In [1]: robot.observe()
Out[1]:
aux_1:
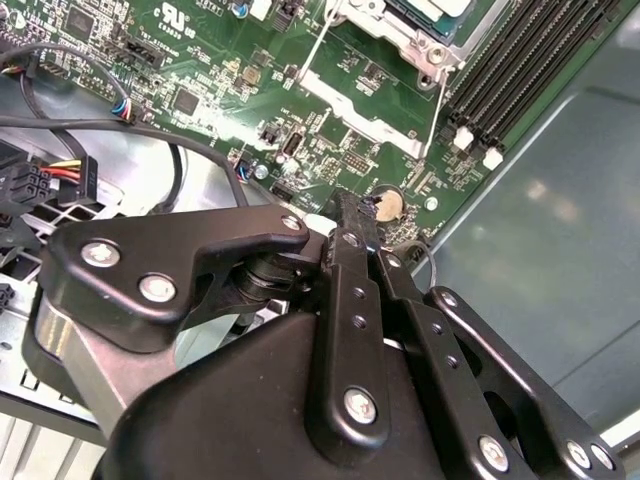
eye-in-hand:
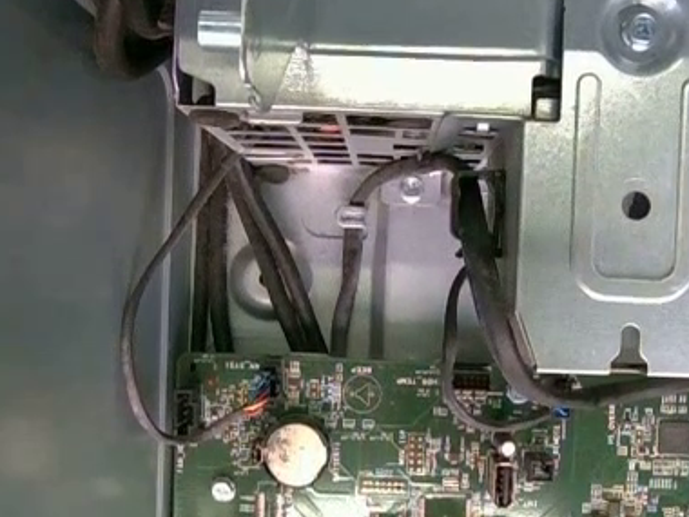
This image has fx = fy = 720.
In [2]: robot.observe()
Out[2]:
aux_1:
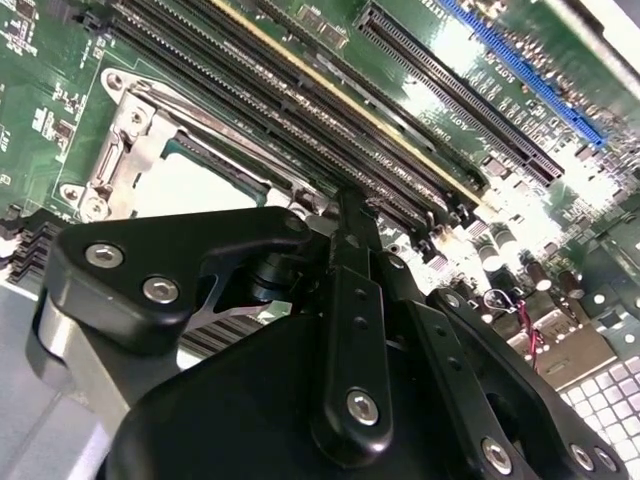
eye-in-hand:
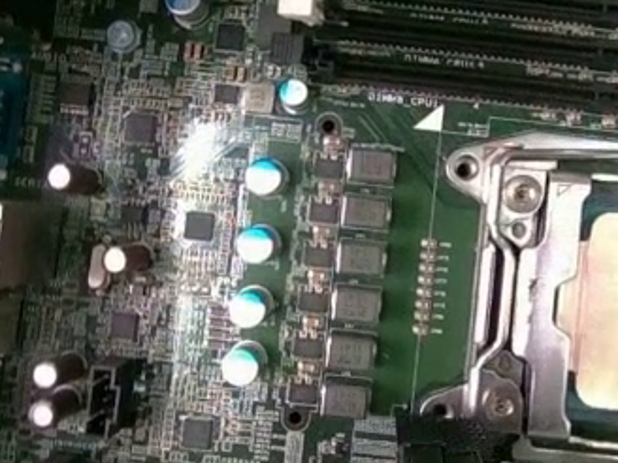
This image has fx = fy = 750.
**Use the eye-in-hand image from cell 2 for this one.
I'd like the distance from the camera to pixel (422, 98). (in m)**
0.168 m

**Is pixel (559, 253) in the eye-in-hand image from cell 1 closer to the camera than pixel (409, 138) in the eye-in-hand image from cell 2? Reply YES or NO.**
YES

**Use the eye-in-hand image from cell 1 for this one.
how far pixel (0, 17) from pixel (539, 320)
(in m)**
0.116 m

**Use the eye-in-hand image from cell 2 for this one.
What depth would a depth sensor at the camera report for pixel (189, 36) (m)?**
0.173 m

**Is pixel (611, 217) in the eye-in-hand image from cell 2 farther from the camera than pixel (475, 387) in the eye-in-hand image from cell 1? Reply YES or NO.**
NO

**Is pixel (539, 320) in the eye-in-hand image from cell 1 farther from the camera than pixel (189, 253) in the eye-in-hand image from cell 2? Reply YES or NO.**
NO

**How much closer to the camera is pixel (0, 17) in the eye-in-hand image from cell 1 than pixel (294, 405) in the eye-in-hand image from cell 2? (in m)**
0.041 m

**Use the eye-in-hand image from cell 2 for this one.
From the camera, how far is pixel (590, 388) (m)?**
0.158 m

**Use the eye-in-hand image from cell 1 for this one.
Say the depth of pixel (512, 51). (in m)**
0.148 m

